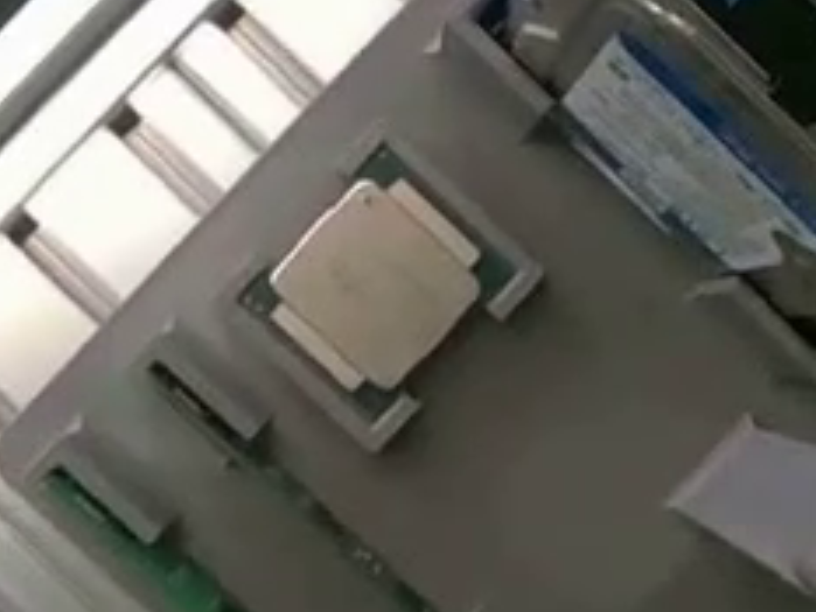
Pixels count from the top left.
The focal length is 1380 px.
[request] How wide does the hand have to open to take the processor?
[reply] 1.7 inches.
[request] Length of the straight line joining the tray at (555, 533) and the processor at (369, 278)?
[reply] 3.3 inches.
